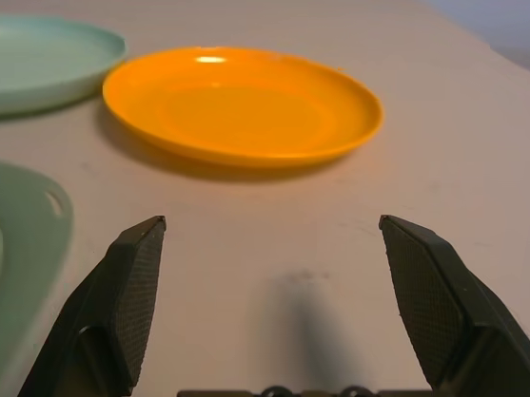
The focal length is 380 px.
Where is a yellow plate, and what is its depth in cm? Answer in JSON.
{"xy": [251, 107], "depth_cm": 27.9}
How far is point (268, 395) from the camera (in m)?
0.064
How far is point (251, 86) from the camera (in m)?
0.306
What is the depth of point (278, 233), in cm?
18.4
